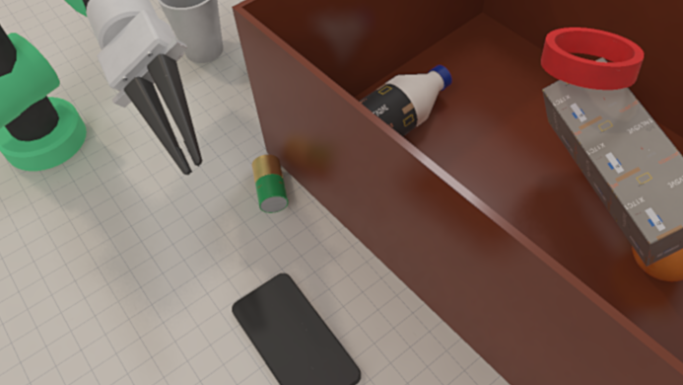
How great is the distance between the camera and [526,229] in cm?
67.3

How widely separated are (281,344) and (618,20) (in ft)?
1.770

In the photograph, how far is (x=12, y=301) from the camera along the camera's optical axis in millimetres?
662

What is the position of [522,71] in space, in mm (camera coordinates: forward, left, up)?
(814, -247, 165)

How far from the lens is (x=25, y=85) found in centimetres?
68.1

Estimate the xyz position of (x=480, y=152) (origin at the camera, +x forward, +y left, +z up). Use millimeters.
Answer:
(738, -171, 49)

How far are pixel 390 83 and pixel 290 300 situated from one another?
28.2 cm

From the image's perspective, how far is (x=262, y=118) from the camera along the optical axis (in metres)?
0.698

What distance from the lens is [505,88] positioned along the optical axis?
2.616 ft

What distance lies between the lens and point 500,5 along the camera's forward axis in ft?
2.792

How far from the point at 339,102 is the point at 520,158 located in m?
0.309

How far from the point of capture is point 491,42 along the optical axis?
0.849 m

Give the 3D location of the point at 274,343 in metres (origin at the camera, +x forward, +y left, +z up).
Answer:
(0.610, 0.065, -0.147)

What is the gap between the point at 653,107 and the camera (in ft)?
2.435

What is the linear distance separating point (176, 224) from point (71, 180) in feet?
0.498

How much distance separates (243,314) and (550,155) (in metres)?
0.404

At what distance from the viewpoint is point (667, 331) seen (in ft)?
1.958
